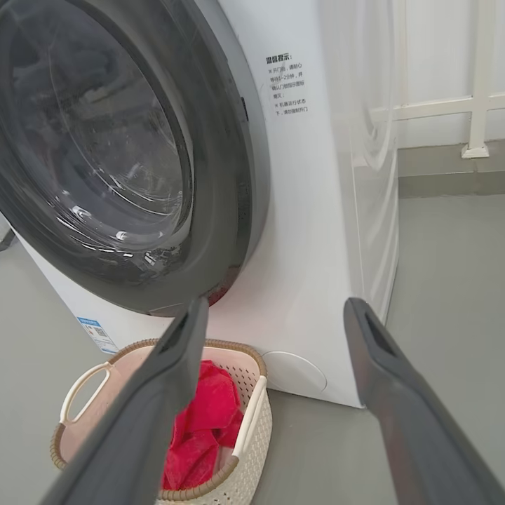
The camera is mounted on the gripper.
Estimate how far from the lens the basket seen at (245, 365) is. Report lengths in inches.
22.8 in.
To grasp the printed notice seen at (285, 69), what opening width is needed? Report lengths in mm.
33 mm.
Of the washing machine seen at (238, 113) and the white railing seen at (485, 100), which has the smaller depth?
The washing machine.
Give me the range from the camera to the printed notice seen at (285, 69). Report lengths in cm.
30.6 cm.
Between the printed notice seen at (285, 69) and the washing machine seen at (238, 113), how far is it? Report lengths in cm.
5.8 cm.
